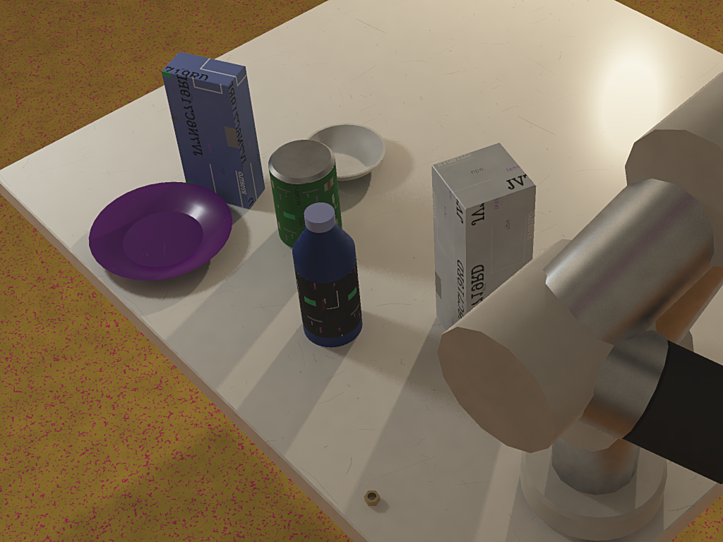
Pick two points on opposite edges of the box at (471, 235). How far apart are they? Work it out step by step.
Physical size ≈ 10.1 cm
Edges: (434, 237), (533, 234)
Apparent size = √((533 - 434)² + (237 - 234)²) = 99 px
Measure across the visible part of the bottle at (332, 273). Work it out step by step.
Physical size ≈ 6.2 cm
Edges: (295, 278), (357, 271)
Apparent size = √((357 - 295)² + (278 - 271)²) = 62 px
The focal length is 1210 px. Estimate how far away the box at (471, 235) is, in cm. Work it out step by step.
Depth = focal length · physical size / apparent size = 1210 · 10.1 / 99 = 123.4 cm
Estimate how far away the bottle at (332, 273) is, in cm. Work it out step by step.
Depth = focal length · physical size / apparent size = 1210 · 6.2 / 62 = 121.0 cm
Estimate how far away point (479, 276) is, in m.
1.172
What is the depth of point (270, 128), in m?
1.552
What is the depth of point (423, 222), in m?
1.407
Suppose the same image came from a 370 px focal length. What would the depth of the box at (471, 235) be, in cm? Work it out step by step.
Depth = focal length · physical size / apparent size = 370 · 10.1 / 99 = 37.7 cm
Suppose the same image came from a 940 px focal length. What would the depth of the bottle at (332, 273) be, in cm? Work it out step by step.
Depth = focal length · physical size / apparent size = 940 · 6.2 / 62 = 94.0 cm
